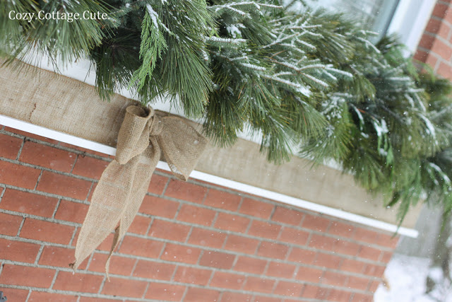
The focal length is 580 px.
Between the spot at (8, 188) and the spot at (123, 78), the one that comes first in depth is the spot at (123, 78).
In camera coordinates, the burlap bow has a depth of 2.0 metres.
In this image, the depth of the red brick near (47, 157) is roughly 2.1 metres.
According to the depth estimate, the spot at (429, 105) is 2.5 metres from the camera.
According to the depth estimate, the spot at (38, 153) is 2.1 metres from the camera.
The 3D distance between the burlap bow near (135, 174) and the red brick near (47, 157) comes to 0.4 metres.
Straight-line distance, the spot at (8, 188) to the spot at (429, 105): 1.7 metres.
